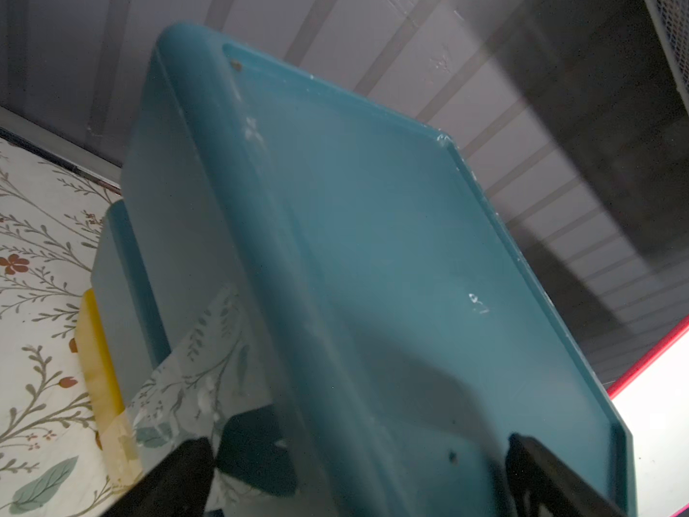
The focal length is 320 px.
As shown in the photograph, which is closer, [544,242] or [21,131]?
[21,131]

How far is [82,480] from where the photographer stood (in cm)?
19.7

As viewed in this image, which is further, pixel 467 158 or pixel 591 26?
pixel 467 158

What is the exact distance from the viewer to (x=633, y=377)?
0.22 meters

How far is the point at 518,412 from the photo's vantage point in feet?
0.38

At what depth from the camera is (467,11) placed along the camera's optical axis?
0.24m

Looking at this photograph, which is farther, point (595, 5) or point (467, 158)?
point (467, 158)

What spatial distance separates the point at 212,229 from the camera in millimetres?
89

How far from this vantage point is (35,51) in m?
0.27

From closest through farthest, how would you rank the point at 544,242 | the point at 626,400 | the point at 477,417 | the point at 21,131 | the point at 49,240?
the point at 477,417, the point at 626,400, the point at 49,240, the point at 21,131, the point at 544,242

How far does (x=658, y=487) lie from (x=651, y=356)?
233 mm

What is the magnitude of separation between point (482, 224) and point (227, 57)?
0.479ft

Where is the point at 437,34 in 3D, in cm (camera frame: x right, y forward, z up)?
(7.1, 24.9, 15.8)

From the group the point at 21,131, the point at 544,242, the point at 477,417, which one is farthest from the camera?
the point at 544,242

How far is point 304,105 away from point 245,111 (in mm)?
32

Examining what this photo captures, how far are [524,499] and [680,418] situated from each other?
1.019ft

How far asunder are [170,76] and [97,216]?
24.8 cm

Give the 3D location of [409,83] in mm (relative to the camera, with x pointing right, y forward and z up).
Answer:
(55, 274, 136)

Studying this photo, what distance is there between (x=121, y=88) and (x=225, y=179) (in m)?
0.28

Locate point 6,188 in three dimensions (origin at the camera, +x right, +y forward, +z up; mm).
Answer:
(-253, 253, 48)

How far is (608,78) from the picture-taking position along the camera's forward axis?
264mm

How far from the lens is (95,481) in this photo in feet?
0.66

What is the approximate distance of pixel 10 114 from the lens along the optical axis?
290 millimetres
